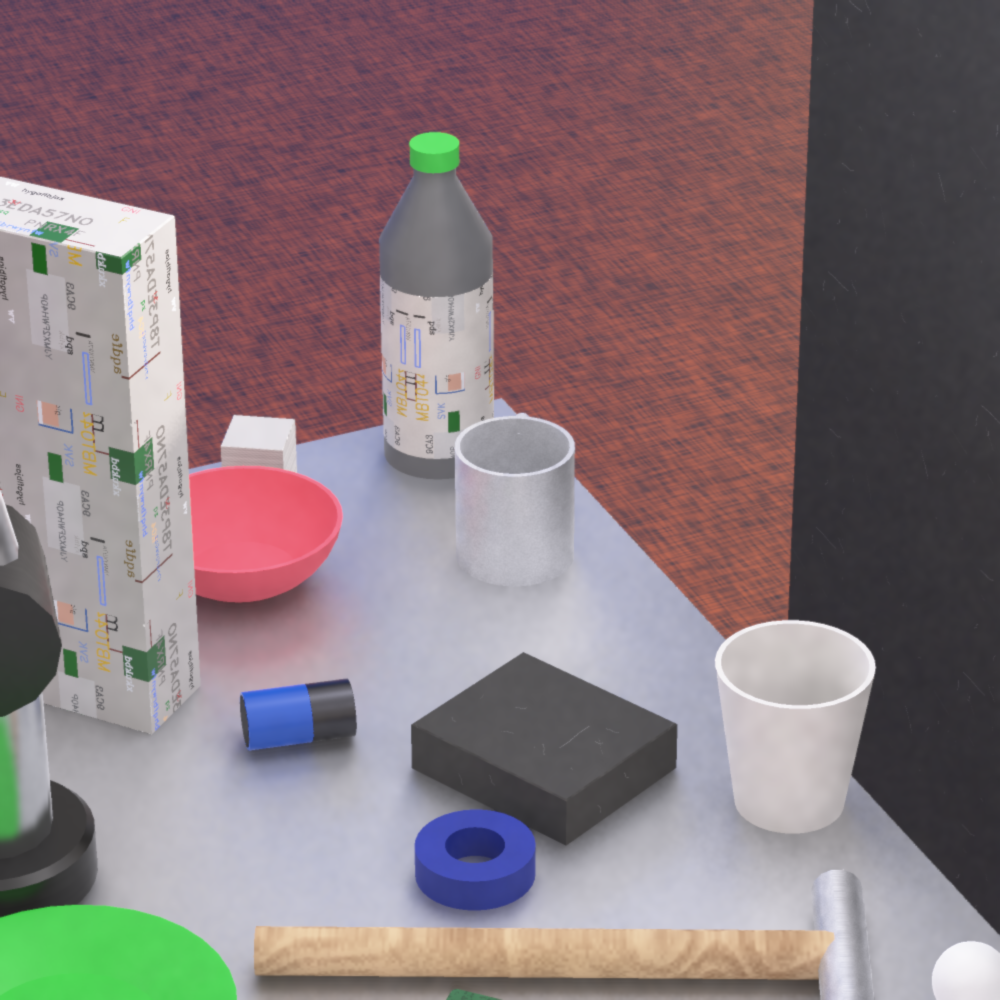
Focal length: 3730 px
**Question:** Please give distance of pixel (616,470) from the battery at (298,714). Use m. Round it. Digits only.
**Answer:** 1.5

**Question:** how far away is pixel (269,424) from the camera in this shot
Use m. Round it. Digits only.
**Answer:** 2.3

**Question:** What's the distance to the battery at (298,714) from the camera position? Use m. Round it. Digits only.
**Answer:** 2.1

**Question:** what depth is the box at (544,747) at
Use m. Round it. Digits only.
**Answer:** 2.0

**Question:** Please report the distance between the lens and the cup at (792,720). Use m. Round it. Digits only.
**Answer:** 2.0

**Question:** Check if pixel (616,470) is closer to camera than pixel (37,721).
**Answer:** No

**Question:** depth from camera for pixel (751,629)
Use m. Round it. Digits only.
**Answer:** 2.0

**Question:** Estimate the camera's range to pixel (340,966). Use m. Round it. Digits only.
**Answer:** 1.9

